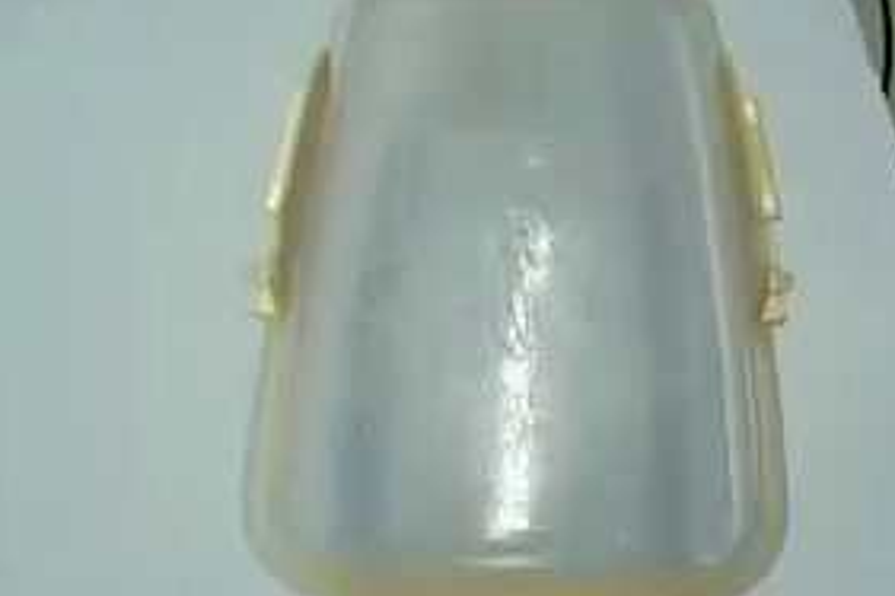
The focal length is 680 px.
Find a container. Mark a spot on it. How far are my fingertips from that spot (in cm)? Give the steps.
Where the fingertips would meet: at (525, 562), depth ≈ 12.4 cm
Container: at (514, 447), depth ≈ 13.7 cm
Ahead = object depth − fingertip depth = 13.7 − 12.4 = 1.3 cm
Right of the fingertips ≈ -0.2 cm
Down from the fingertips ≈ -2.1 cm
Total distance = √(ahead² + right² + down²) = √(1.3² + (-0.2)² + (-2.1)²) = 2.5 cm
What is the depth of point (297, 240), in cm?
14.7
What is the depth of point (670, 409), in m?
0.139
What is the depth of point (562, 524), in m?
0.130
